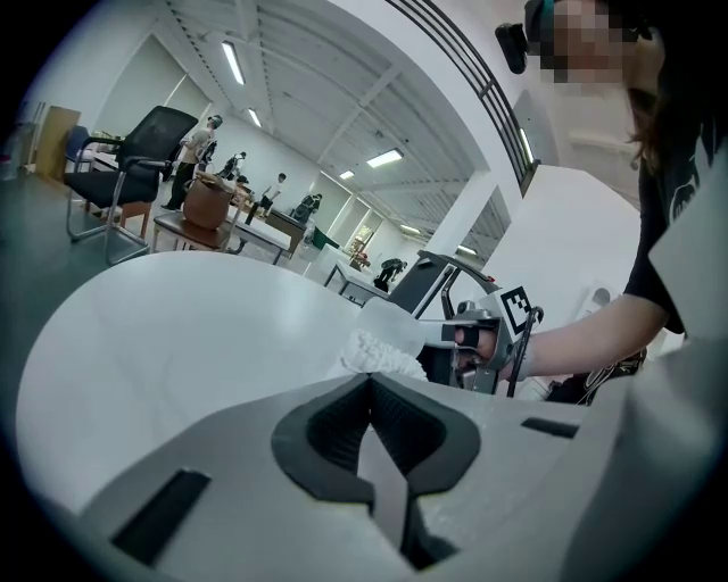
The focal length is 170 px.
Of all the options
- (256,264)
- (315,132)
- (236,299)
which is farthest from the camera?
(315,132)

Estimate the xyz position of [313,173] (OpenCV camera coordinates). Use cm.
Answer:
(-161.2, -355.5, 457.2)

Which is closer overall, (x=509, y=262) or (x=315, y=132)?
(x=509, y=262)

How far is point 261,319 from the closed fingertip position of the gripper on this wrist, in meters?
0.16

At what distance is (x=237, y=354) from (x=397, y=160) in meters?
4.04

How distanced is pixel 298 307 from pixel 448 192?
334.9 centimetres

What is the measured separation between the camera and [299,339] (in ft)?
0.68

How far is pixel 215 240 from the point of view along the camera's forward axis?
0.73 m

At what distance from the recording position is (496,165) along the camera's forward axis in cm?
151.6

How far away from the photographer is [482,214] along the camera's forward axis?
2869mm

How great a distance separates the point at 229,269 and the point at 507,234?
3.06m

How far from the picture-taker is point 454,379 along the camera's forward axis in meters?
0.18

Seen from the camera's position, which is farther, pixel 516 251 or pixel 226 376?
pixel 516 251

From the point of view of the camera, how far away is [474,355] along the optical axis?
184 mm

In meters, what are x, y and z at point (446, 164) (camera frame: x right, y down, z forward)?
(1.312, -2.044, 2.297)

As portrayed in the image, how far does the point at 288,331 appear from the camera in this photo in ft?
0.68

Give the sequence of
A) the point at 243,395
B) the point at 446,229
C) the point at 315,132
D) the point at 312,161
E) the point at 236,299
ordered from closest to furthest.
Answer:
1. the point at 243,395
2. the point at 236,299
3. the point at 446,229
4. the point at 315,132
5. the point at 312,161

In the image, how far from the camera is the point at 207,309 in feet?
0.48

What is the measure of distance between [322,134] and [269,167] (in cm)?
198.5

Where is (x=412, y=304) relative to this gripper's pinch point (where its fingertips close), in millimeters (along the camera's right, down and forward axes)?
(324, 55, 1096)

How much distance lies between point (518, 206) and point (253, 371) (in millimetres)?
3344

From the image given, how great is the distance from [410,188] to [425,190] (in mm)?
516

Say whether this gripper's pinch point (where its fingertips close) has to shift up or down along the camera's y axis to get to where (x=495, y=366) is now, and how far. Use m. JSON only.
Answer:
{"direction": "down", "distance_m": 0.041}

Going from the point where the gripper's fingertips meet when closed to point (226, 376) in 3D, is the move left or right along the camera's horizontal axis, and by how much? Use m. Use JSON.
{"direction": "left", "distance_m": 0.118}

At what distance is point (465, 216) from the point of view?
5.578ft

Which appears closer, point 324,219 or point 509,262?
point 509,262

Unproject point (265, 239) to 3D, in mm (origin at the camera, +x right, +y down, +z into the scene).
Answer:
(-759, -377, 1167)
